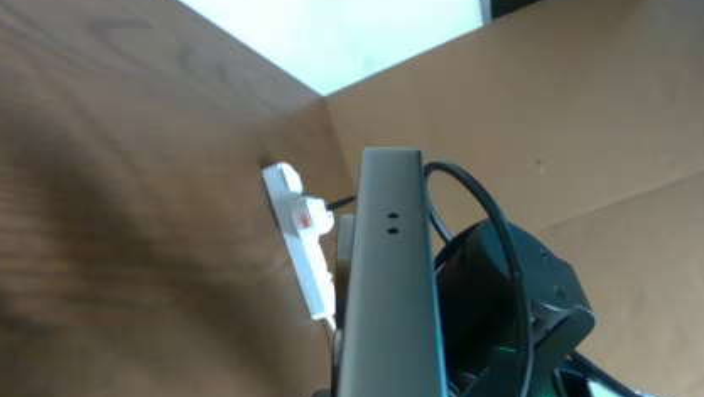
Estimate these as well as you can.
Input: Find the depth of pixel [635, 124]. I need it in cm. A rough figure will do. Return JSON.
Output: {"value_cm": 95}
Input: the depth at pixel [686, 338]? I need it in cm. A rough figure will do. Return JSON.
Output: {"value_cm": 91}
Input: Work out how far pixel [294, 179] is from the camera's viewpoint. I need it in cm. A rough figure will do. Return JSON.
Output: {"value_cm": 74}
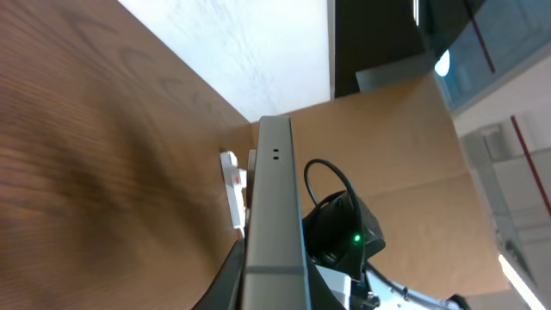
Input: Find the depth of pixel [515, 253]. I need it in cm. A rough figure will do. Return JSON.
Output: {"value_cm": 286}
Input: the depth at pixel [157, 120]? I need it in cm. A rough figure will do. Return JSON.
Output: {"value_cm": 50}
Input: Work out how far pixel [375, 101] is from the camera's viewpoint. I need it in cm. A rough figure will do. Return JSON.
Output: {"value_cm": 108}
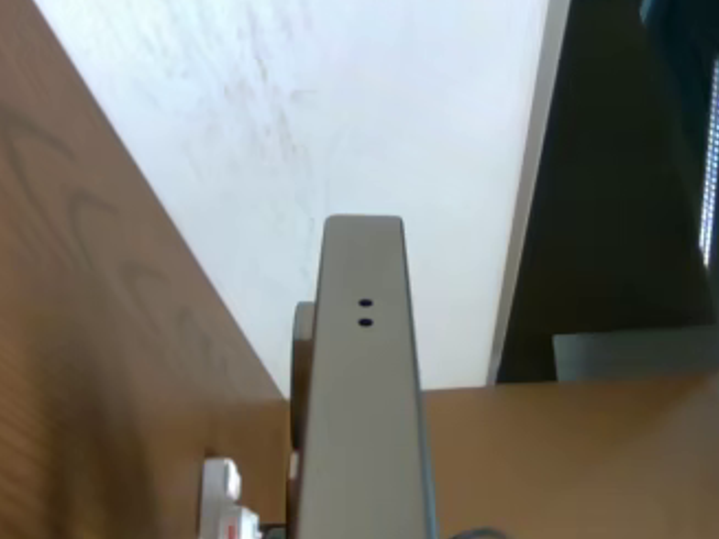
Input: Find the depth of pixel [258, 500]. I need it in cm. A rough figure will do. Return JSON.
Output: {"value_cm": 104}
Input: the depth at pixel [262, 152]? I need it in cm. A rough figure will do. Return JSON.
Output: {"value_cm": 65}
Input: Work out how far pixel [480, 432] is from the camera's viewpoint. I need it in cm. A rough figure will do. Return JSON.
Output: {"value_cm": 118}
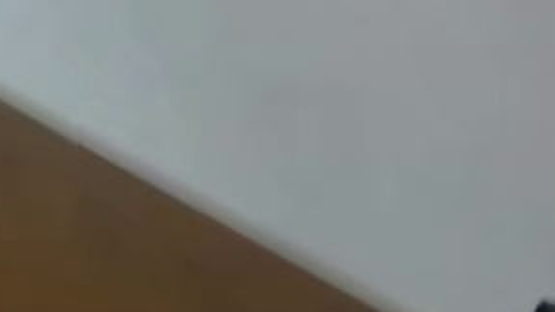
Input: Find the depth of pixel [134, 289]. I need it in cm. A rough figure will do. Return JSON.
Output: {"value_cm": 44}
Input: the depth at pixel [444, 123]? I need it in cm. A rough figure will do. Return JSON.
Output: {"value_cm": 57}
Input: Work out how far pixel [66, 29] is from the camera's viewpoint. I need it in cm. A rough figure will do. Return JSON.
Output: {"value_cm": 62}
